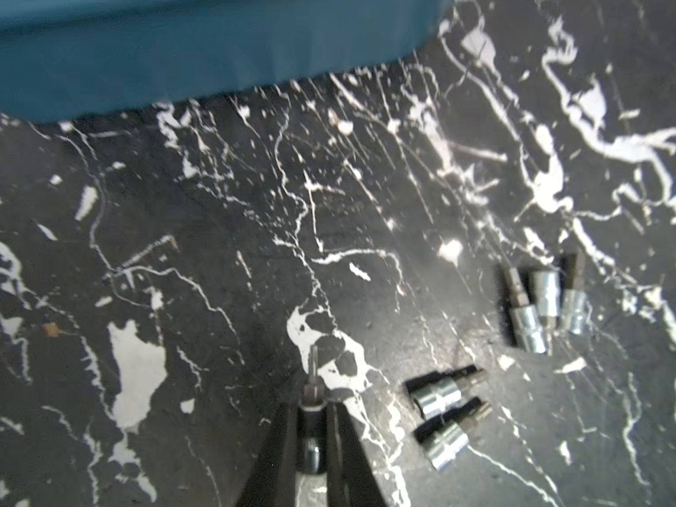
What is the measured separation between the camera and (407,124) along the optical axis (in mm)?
146

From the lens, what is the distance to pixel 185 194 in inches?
5.14

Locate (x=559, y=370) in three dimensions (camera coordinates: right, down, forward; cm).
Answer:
(9.7, 4.8, 14.2)

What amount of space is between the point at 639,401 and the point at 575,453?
0.04m

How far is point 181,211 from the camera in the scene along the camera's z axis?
5.10 inches

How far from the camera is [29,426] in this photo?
114 mm

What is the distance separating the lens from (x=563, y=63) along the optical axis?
15.9 cm

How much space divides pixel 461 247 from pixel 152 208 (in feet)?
0.46

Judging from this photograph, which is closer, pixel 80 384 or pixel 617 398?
pixel 80 384

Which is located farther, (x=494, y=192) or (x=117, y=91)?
(x=494, y=192)

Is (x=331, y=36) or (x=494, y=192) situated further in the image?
(x=494, y=192)

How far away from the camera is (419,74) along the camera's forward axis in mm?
150

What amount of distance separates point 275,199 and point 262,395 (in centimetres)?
8.0

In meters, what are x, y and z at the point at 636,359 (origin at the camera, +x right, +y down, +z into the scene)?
(0.133, 0.044, 0.146)

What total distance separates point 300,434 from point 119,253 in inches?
4.15

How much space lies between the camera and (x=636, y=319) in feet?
0.49

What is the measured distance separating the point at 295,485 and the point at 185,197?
114 mm

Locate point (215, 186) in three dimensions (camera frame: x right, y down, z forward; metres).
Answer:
(-0.057, -0.029, 0.133)

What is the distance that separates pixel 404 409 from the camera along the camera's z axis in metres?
0.13

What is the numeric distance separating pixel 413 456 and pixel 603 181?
5.87 inches

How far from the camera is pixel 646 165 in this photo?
15.7 cm
